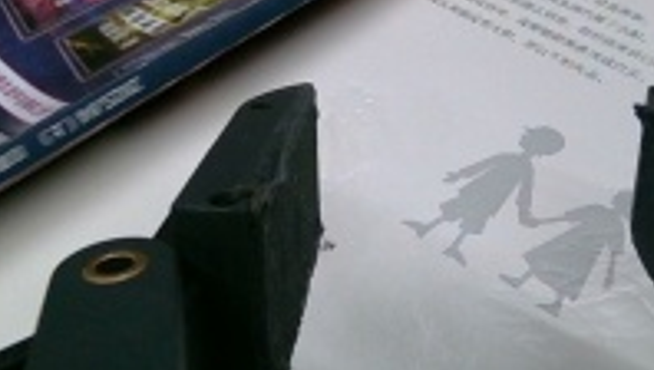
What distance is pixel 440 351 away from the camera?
0.395 feet

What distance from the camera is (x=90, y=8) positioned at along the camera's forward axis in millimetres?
245

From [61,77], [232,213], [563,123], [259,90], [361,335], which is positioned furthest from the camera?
[61,77]

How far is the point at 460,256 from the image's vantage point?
0.131m

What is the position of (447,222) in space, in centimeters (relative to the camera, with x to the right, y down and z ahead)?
(2.3, 0.7, 13.6)

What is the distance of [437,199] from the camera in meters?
0.140

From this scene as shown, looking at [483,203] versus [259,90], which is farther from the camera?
[259,90]

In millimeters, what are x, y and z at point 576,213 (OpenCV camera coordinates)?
(47, 5, 133)

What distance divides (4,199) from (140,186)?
0.031m

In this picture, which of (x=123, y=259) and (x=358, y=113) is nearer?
(x=123, y=259)

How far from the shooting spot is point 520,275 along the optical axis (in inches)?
4.98

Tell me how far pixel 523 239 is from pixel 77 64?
150mm

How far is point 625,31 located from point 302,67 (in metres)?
0.079

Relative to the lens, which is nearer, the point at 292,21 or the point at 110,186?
the point at 110,186

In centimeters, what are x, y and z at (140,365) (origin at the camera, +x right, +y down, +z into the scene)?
(-1.4, 1.4, 6.0)

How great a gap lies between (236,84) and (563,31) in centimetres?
8.0

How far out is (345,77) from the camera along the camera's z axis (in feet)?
0.554

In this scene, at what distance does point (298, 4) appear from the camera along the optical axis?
18.3 cm

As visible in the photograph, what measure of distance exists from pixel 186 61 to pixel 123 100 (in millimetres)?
17

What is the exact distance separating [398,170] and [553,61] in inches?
1.89

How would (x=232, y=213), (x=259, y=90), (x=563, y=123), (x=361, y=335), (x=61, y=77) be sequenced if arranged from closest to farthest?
(x=232, y=213) < (x=361, y=335) < (x=563, y=123) < (x=259, y=90) < (x=61, y=77)

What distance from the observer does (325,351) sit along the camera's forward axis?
124 millimetres

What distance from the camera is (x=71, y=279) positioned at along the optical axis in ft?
0.233
